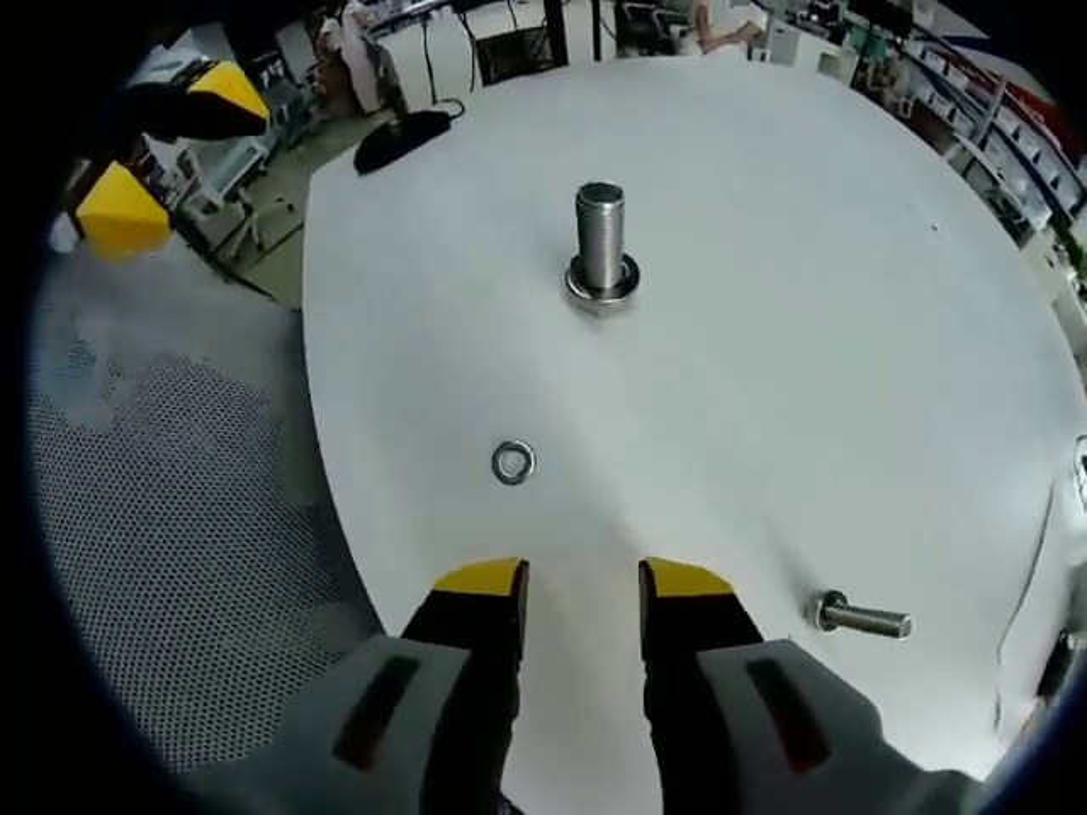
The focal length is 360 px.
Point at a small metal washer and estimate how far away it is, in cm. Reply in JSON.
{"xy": [513, 460], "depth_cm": 15.6}
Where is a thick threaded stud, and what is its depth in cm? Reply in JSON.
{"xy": [597, 248], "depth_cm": 13.9}
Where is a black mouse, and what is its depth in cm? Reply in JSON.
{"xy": [401, 140], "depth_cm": 26.8}
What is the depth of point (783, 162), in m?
0.231
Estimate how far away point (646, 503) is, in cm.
14.5
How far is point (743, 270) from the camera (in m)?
0.184
